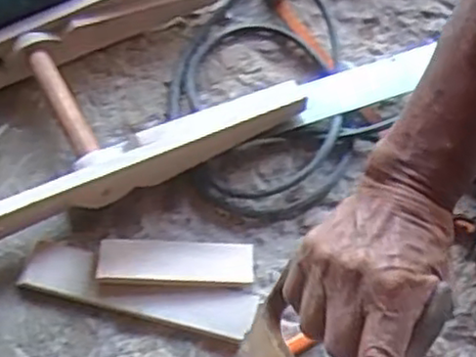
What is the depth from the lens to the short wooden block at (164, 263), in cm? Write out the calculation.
Edge pixels: (96, 261), (253, 264)
Physical size parallel to the image plane ≈ 12.1 cm
Size in pixels = √((253 - 96)² + (264 - 261)²) = 157 px
Focal length ≈ 700 px
Depth = focal length · physical size / size in pixels = 700 · 12.1 / 157 = 53.9 cm
